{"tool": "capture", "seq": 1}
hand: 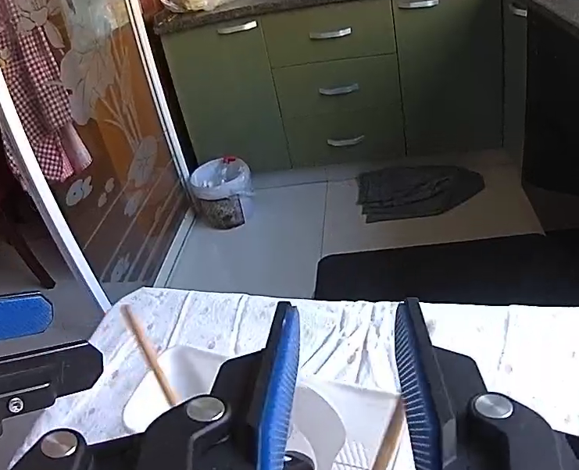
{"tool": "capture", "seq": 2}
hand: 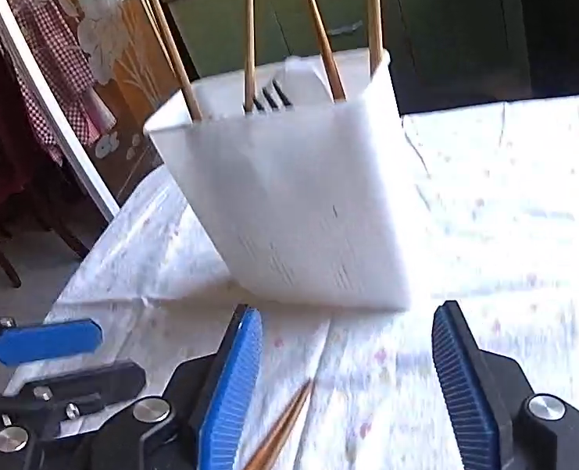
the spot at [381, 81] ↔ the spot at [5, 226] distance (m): 2.82
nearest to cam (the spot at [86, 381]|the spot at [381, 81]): spot at [86, 381]
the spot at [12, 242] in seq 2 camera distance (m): 2.35
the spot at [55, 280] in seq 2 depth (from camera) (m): 1.91
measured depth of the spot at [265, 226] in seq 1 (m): 1.87
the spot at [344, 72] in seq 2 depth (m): 0.26
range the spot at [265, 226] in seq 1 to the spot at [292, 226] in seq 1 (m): 0.11
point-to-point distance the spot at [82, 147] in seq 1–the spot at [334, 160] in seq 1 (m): 1.04
